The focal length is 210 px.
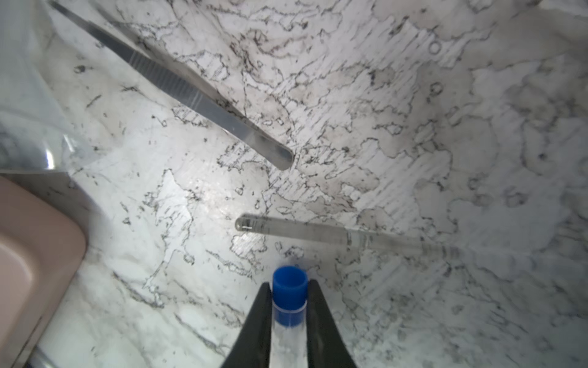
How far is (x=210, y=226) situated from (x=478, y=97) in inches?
5.28

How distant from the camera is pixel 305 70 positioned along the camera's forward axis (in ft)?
0.307

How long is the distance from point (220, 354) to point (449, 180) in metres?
0.141

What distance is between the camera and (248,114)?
0.321ft

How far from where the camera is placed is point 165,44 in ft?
0.323

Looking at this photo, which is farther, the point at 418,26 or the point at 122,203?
the point at 122,203

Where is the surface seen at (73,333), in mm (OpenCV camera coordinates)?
(-123, 86, 119)

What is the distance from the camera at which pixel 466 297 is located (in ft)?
0.316

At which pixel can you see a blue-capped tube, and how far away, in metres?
(288, 313), 0.086 metres

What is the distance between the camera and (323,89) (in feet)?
0.307

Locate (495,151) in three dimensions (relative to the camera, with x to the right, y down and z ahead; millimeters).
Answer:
(91, -10, 89)

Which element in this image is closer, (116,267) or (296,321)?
(296,321)

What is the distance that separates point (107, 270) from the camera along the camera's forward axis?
11.3 cm

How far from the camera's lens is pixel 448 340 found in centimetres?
9.9

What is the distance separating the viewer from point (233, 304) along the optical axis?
108 mm

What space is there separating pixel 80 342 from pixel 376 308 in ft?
0.550

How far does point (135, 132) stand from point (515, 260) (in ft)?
0.619
